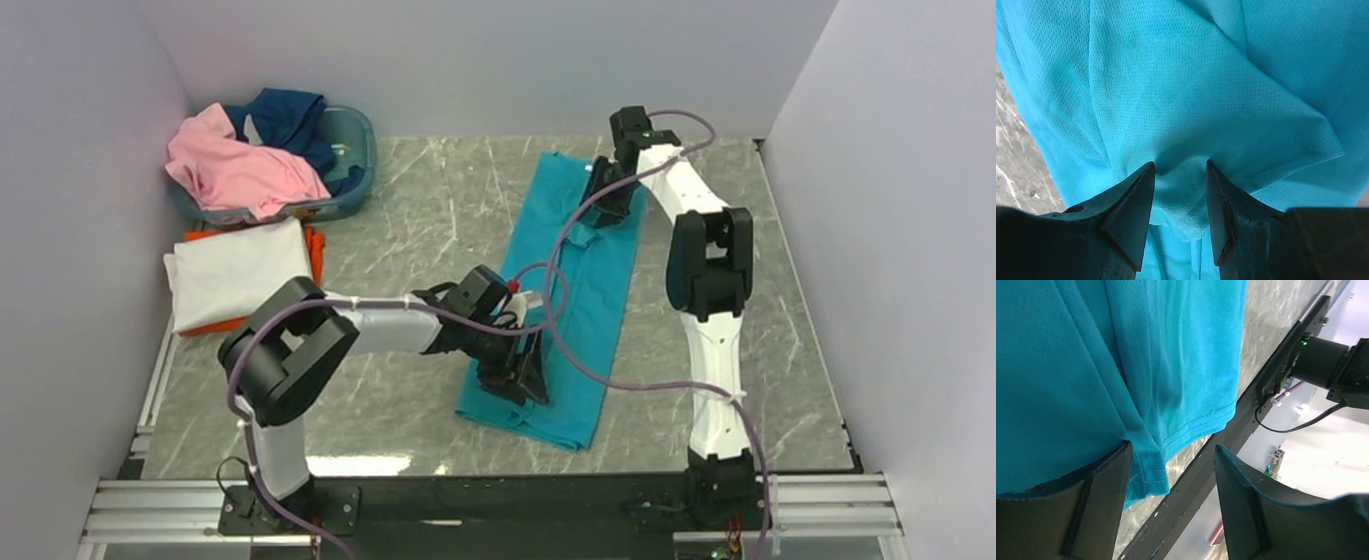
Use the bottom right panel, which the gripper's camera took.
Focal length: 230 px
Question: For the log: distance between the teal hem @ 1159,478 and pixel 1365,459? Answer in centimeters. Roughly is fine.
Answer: About 127 centimeters.

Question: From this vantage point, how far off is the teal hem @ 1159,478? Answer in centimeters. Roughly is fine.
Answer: About 17 centimeters.

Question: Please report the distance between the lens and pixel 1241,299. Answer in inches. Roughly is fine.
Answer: About 6 inches.

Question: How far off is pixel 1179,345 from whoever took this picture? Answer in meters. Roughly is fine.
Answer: About 0.14 meters.

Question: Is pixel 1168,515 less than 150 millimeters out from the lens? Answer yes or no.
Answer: No.

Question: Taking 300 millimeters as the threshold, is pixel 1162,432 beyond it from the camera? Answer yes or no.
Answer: No.

